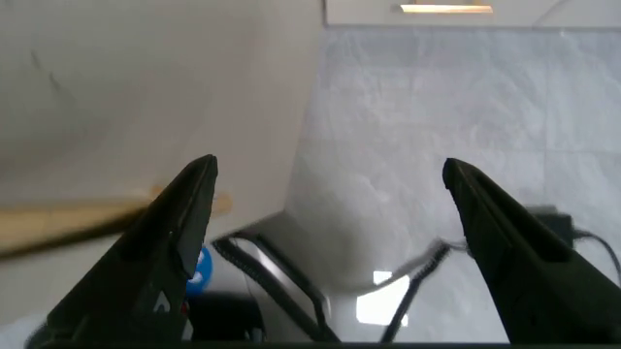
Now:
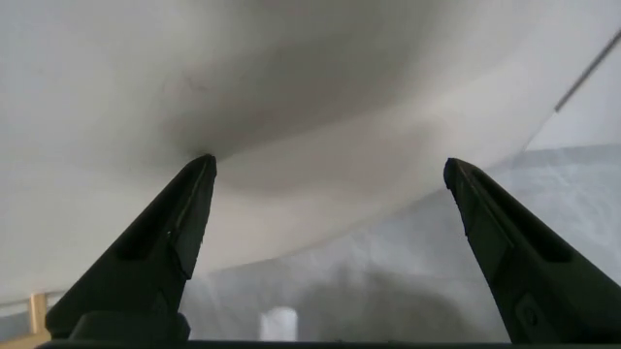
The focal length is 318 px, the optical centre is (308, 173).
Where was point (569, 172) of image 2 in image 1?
[359, 56]
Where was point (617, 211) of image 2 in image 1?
[382, 86]
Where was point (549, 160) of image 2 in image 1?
[348, 46]
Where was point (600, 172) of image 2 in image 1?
[376, 57]
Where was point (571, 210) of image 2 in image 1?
[356, 84]
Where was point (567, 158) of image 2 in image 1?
[359, 46]
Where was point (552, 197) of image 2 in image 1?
[346, 73]
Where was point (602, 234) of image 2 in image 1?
[371, 101]
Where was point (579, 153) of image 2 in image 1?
[367, 43]
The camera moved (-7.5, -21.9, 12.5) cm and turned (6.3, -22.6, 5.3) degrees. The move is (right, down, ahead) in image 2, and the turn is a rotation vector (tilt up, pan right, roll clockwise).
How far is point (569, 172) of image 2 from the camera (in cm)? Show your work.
In image 1: (359, 56)
Lens distortion: small
Corrected for the turn = (359, 56) rotated by (-6.3, 22.6, -5.3) degrees = (488, 70)
Disparity in y = 70 - 172 = -102 px
Pixels from centre = 70 - 173 = -103 px
Depth = (focal length * move down - pixels from centre * move ahead) / disparity = (318 * (-21.9) - (-103) * 12.5) / (-102) = (-6964.2 - (-1287.5)) / (-102) = -5676.7 / (-102) = 55.7 cm
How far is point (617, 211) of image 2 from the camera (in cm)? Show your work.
In image 1: (382, 86)
Lens distortion: small
Corrected for the turn = (382, 86) rotated by (-6.3, 22.6, -5.3) degrees = (523, 96)
Disparity in y = 96 - 211 = -115 px
Pixels from centre = 96 - 173 = -77 px
Depth = (focal length * move down - pixels from centre * move ahead) / disparity = (318 * (-21.9) - (-77) * 12.5) / (-115) = (-6964.2 - (-962.5)) / (-115) = -6001.7 / (-115) = 52.2 cm
